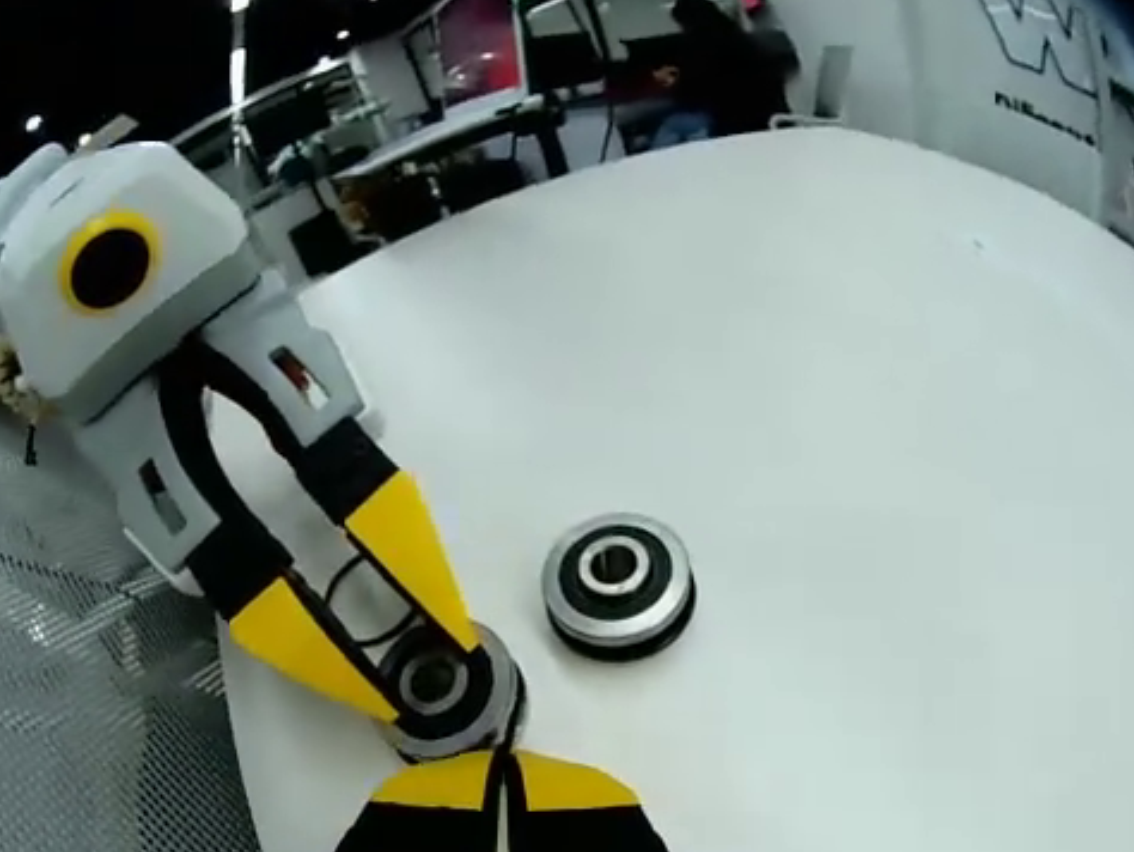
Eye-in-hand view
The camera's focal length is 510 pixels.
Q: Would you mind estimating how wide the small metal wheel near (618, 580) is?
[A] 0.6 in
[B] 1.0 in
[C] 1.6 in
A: C
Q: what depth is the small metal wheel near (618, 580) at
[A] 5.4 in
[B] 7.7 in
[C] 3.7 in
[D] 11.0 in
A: A
